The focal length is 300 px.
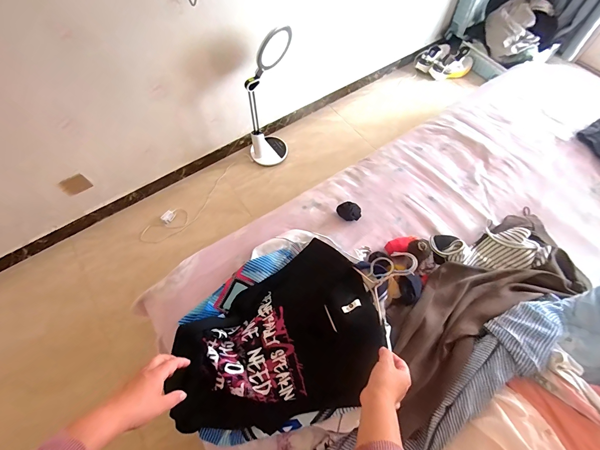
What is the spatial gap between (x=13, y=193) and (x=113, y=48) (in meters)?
0.641

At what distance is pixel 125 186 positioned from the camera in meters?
1.394

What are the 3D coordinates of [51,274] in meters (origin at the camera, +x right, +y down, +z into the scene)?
(-1.067, 0.212, 1.295)

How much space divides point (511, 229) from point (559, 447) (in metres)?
0.524

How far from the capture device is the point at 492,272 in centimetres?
78.3

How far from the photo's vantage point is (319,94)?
167.9 cm

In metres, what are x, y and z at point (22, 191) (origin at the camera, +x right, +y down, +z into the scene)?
(-1.026, -0.125, 1.114)

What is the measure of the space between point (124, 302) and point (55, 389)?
382mm

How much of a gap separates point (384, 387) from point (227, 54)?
4.254ft

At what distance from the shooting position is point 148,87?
1173mm

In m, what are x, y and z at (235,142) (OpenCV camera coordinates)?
(-0.335, -0.428, 1.553)

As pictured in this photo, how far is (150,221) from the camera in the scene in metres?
1.446

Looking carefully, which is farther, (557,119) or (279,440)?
(557,119)

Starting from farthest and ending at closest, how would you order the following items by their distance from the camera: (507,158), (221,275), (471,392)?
(507,158) → (221,275) → (471,392)

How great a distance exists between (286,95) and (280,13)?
37.4cm

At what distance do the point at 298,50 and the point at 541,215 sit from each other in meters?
1.172

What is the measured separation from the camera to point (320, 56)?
1509 millimetres

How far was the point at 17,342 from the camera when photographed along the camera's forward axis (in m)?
1.202

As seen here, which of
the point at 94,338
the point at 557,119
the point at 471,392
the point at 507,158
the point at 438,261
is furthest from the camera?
the point at 94,338

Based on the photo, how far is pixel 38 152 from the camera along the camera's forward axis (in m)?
1.059

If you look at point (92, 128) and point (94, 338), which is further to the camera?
point (94, 338)

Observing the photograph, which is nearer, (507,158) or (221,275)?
(221,275)

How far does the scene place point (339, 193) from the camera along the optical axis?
0.986m
